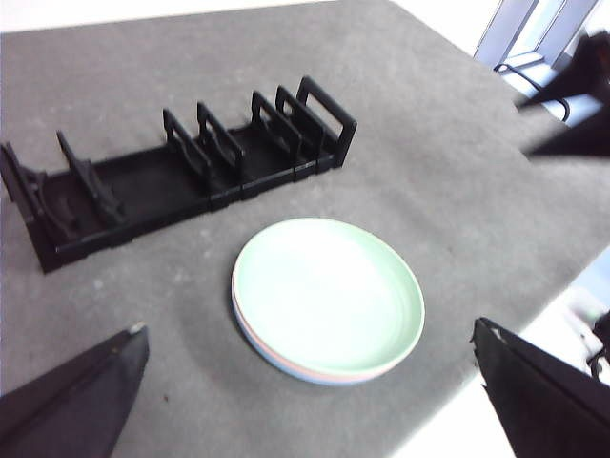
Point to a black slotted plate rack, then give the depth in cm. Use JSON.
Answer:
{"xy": [181, 172], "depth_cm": 55.5}

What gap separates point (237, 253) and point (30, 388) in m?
0.417

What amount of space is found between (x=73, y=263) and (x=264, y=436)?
25.7 cm

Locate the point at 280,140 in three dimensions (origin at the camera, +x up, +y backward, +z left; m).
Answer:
(0.127, -0.618, 0.045)

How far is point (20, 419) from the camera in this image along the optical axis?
7.7 cm

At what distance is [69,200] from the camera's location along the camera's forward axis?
0.480 metres

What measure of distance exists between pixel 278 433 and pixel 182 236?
23.9cm

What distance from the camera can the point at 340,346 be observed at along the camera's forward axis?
447 mm

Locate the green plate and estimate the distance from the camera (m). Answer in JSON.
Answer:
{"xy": [328, 296], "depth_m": 0.486}

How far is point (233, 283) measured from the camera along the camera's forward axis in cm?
44.1

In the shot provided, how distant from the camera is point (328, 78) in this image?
0.808m

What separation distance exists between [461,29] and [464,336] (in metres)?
1.392

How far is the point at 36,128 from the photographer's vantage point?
1.820 ft

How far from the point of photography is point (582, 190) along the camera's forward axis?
0.763 meters

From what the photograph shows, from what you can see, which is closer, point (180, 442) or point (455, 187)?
point (180, 442)

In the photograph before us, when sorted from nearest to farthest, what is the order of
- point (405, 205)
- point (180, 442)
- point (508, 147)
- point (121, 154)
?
point (180, 442)
point (121, 154)
point (405, 205)
point (508, 147)

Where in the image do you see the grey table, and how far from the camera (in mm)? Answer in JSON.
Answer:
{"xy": [457, 191], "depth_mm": 677}

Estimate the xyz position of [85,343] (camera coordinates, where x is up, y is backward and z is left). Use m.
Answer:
(-0.104, -0.396, 0.207)

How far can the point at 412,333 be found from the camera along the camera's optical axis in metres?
0.452

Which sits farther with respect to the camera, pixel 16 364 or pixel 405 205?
pixel 405 205
